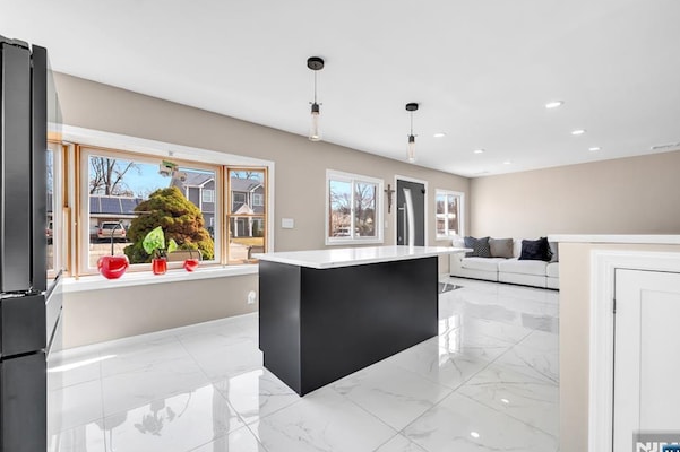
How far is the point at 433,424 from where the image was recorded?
5.53ft

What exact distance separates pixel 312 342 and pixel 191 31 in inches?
86.9

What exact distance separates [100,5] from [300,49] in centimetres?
118

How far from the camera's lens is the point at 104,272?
2746 millimetres

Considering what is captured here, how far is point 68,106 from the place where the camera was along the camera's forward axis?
251cm

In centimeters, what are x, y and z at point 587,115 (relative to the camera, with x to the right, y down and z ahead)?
(282, -126, 337)

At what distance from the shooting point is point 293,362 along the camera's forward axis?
2.05m

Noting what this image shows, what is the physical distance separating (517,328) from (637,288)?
2.57 meters

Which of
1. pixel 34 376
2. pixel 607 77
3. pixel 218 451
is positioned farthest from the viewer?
pixel 607 77

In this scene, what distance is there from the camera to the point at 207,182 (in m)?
3.54

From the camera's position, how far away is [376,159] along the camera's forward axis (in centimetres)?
527

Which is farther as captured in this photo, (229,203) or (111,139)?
(229,203)

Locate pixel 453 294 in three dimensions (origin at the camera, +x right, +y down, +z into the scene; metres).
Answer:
(1.88, 1.13, 4.95)

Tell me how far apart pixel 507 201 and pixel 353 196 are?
404 centimetres

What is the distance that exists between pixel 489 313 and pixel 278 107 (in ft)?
11.7

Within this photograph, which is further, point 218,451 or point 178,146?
point 178,146

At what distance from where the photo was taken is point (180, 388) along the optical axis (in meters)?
2.08

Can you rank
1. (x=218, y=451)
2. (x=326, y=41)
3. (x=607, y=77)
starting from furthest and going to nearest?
(x=607, y=77) → (x=326, y=41) → (x=218, y=451)

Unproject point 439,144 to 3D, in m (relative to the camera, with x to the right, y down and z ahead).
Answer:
(1.53, -1.26, 4.56)

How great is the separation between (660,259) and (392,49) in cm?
192

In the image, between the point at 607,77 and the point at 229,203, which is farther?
the point at 229,203

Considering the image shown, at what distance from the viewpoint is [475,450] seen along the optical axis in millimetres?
1488

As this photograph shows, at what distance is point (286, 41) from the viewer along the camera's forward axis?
6.73 ft
